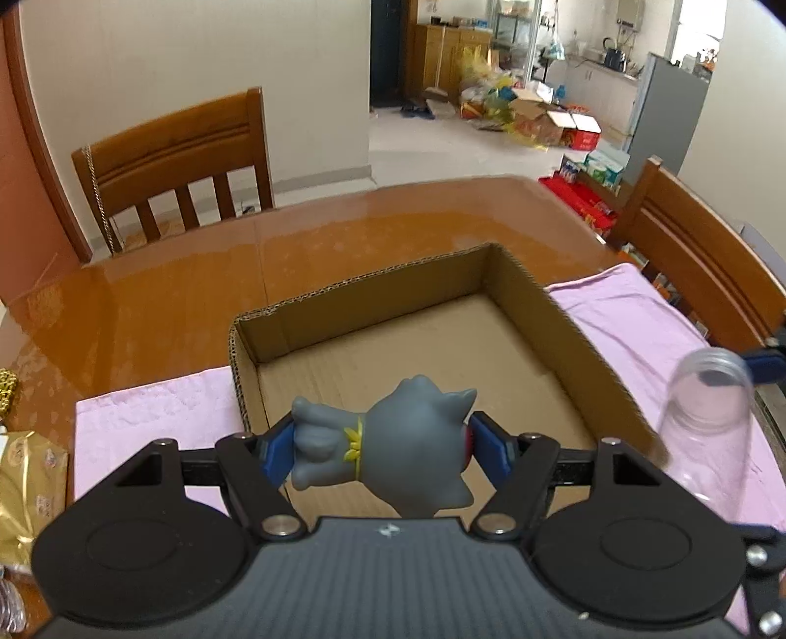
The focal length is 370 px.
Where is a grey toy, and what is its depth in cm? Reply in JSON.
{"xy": [407, 449], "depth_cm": 12.4}
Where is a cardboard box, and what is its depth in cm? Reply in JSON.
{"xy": [465, 318], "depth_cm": 35.3}
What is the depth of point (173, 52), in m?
1.11
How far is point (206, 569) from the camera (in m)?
0.04
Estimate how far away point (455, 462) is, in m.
0.13
